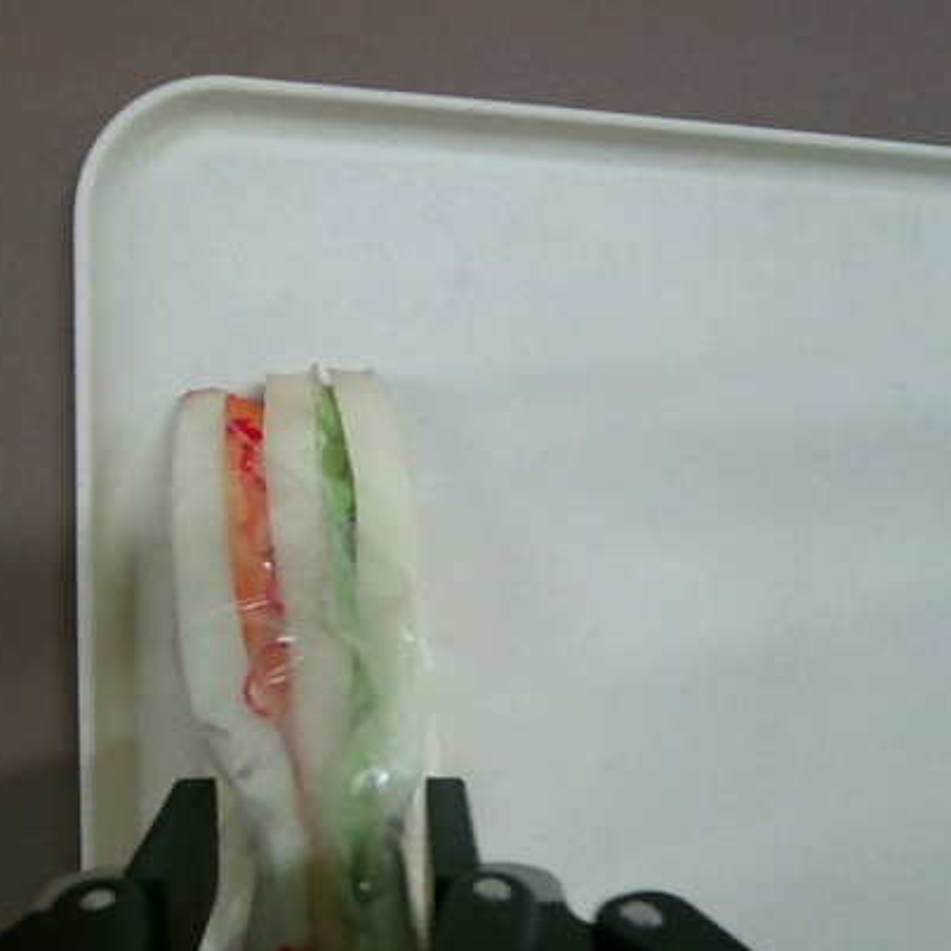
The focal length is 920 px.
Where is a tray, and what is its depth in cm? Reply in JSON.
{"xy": [742, 476], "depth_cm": 25.9}
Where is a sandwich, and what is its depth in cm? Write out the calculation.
Pixel: (300, 568)
Opposite edges: (188, 695), (428, 689)
Apparent size = sqrt((428 - 188)^2 + (695 - 689)^2) = 240 px
Real size ≈ 4.0 cm
Depth = focal length * real size / apparent size = 920 * 4.0 / 240 = 15.3 cm
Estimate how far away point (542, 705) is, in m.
0.243
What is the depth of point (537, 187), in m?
0.244
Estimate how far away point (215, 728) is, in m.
0.150
